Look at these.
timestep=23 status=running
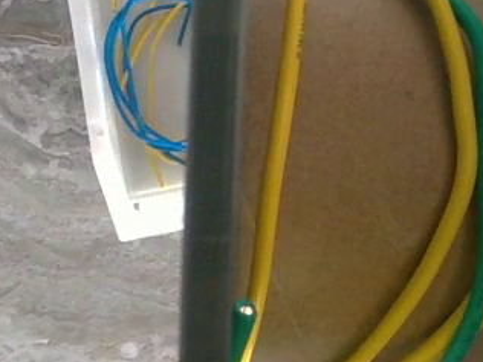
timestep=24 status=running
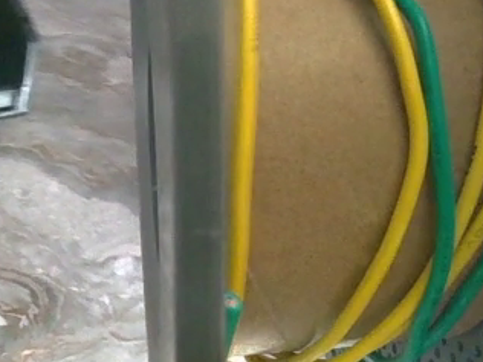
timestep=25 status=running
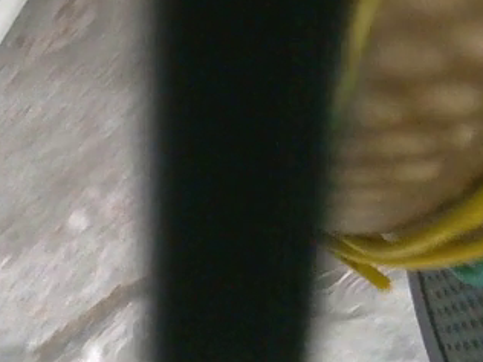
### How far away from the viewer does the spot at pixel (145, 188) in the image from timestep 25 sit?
around 25.6 cm

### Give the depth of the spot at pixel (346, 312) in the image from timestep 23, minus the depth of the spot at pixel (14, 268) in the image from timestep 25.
-19.3 cm

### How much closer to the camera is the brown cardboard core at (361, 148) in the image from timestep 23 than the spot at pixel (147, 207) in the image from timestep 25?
16.3 cm

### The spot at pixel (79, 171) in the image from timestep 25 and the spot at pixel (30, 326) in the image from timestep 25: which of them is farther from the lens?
the spot at pixel (30, 326) in the image from timestep 25

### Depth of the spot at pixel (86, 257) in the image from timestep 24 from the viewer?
around 50.1 cm

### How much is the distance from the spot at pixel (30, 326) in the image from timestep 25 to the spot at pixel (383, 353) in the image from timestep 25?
around 17.6 cm

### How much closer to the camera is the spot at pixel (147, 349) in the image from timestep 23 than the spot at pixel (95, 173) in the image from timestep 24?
17.5 cm

